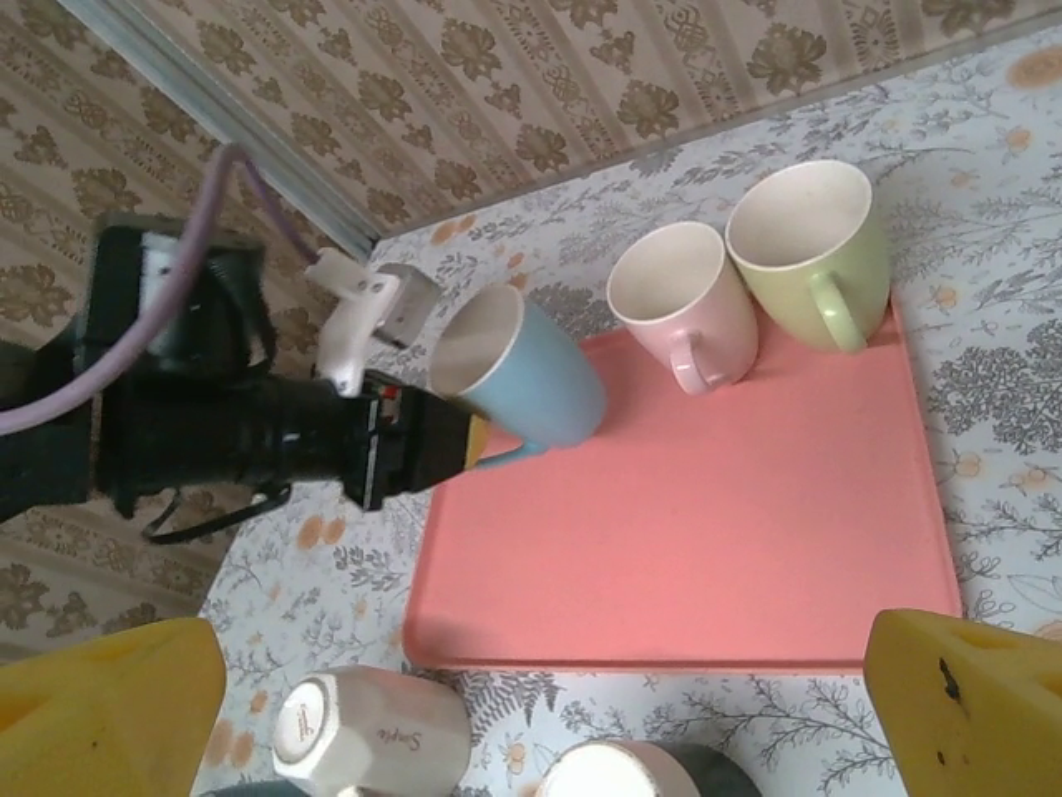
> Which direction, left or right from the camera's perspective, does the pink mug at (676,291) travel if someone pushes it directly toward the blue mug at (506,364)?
left
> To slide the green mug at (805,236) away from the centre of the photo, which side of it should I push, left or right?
left
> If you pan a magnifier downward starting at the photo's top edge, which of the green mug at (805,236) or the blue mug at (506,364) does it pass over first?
the green mug
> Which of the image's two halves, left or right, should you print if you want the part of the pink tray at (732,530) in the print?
right
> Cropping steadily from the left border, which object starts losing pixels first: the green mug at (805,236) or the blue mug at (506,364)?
the blue mug
